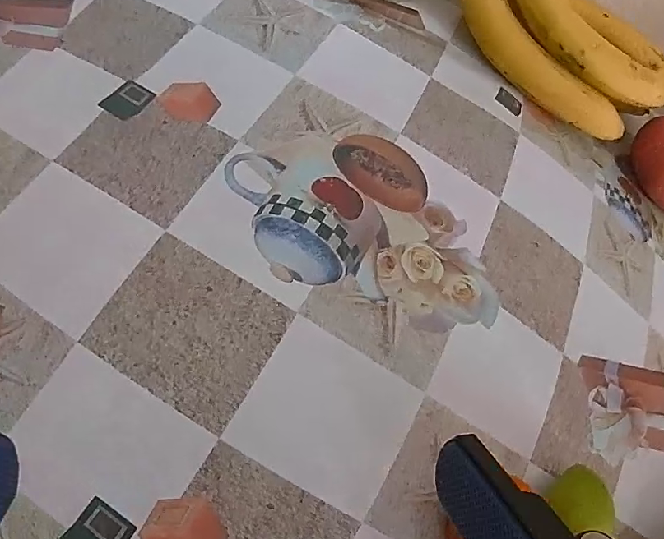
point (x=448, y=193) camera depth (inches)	10.5
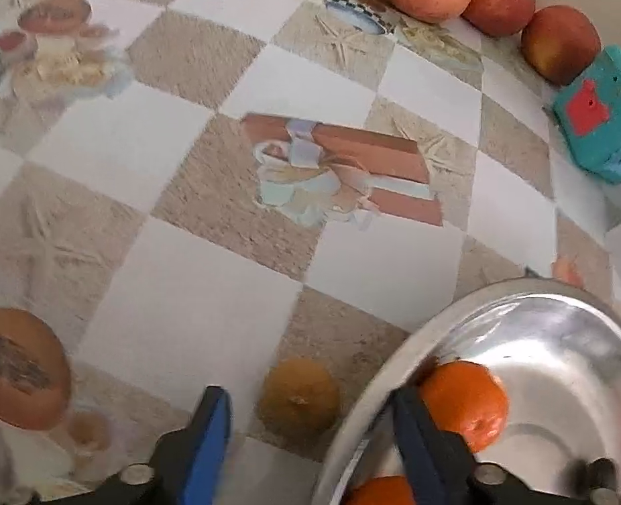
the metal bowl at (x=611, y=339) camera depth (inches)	6.6
